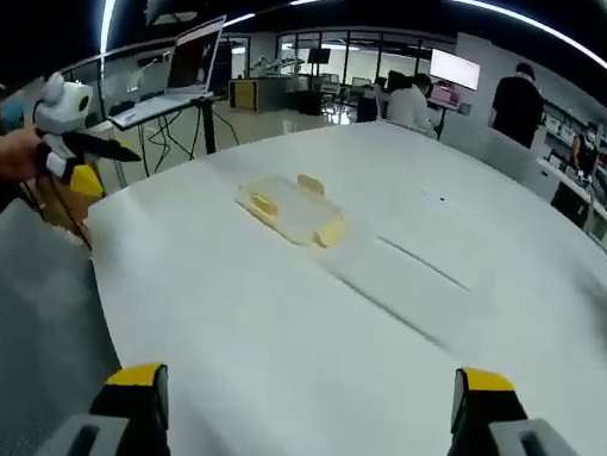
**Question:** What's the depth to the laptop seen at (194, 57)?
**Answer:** 572 mm

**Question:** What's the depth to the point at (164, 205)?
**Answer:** 399 mm

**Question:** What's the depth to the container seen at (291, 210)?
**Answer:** 392 mm

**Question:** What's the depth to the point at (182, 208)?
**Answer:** 391 mm

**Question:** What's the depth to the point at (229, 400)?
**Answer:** 165 mm

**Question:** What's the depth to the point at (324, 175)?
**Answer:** 513 mm

